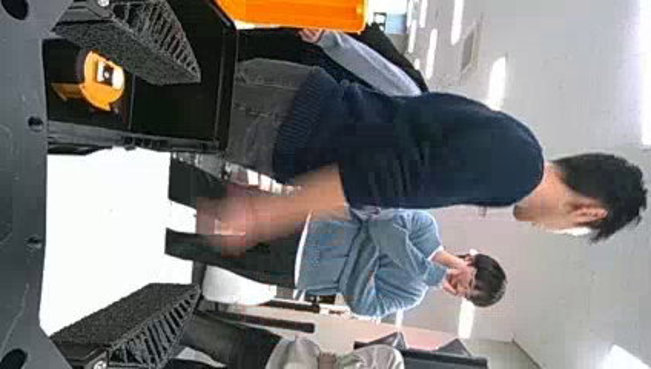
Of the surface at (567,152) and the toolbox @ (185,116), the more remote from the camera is the surface at (567,152).
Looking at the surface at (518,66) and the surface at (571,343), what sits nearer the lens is the surface at (571,343).
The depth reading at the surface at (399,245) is 133 centimeters.
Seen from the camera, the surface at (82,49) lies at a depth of 34 centimeters.
